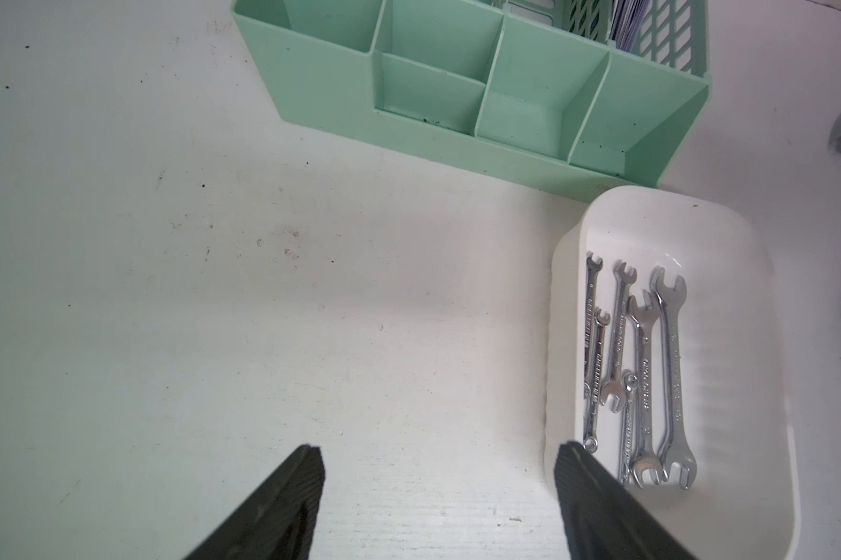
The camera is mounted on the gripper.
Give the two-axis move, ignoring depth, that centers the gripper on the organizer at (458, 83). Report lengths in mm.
Right by 11mm, up by 103mm.
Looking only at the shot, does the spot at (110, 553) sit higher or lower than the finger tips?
Lower.
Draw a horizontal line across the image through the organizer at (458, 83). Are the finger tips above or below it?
Below.
